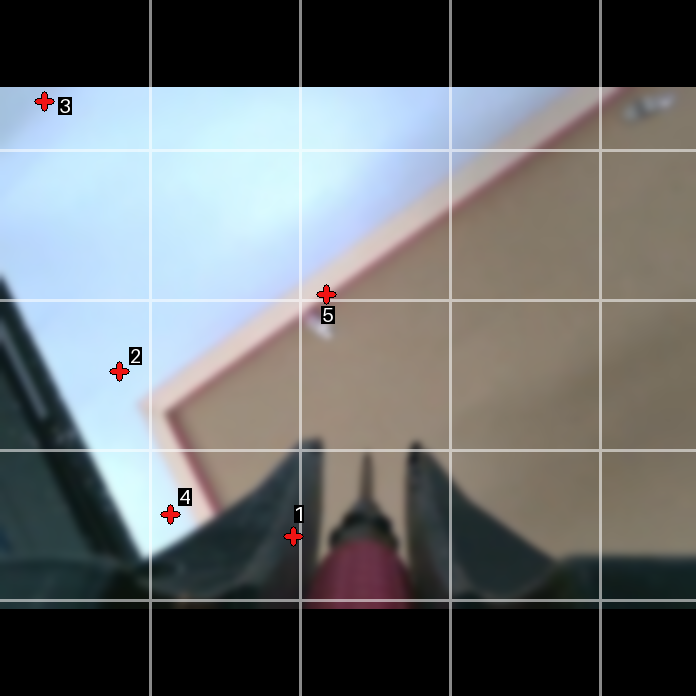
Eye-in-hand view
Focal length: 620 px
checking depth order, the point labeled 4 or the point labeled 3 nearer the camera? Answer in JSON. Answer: {"value": "point labeled 4"}
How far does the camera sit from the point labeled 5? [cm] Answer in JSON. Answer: {"value_cm": 33.0}
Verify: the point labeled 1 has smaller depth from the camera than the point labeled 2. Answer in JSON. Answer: {"value": true}
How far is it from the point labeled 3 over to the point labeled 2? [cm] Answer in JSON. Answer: {"value_cm": 19.2}
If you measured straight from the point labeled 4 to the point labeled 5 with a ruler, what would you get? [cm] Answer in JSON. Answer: {"value_cm": 16.1}
